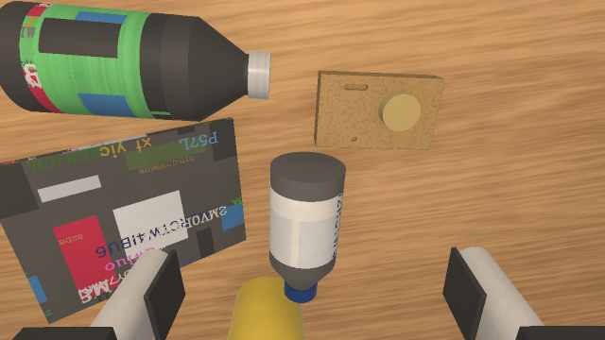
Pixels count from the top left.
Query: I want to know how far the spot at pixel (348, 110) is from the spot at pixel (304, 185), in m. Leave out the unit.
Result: 0.07
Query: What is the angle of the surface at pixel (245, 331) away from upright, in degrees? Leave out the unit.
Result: 2
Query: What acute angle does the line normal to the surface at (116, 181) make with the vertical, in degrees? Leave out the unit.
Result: 33
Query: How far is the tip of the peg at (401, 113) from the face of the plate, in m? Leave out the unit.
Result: 0.01
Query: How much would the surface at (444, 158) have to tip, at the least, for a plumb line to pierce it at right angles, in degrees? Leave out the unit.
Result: 0
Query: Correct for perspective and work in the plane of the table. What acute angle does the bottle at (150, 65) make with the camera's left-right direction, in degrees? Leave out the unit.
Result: 5
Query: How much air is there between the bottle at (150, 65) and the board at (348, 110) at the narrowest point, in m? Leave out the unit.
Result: 0.04
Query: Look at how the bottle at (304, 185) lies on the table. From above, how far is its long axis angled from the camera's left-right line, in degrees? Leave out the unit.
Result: 87
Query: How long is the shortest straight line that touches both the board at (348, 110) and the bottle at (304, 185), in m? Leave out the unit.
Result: 0.01
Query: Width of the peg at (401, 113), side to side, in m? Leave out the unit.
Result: 0.03
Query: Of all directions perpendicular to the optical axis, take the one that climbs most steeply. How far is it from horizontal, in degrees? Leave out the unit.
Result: 25
